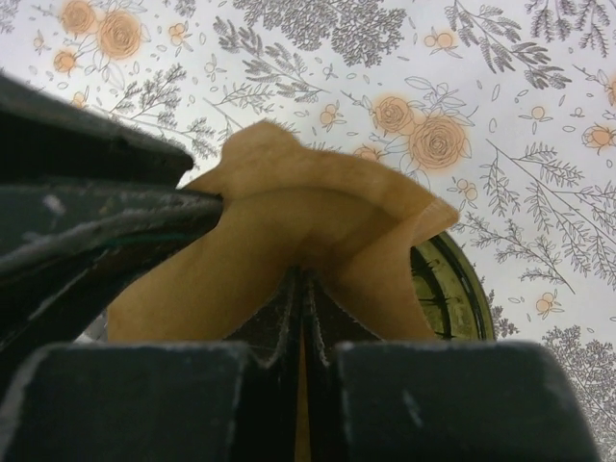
Query: If I wanted my jaws lined up with the brown paper coffee filter at 332,214, how far would I slide sideways in mm? Digits only. Count right as positive.
Result: 10
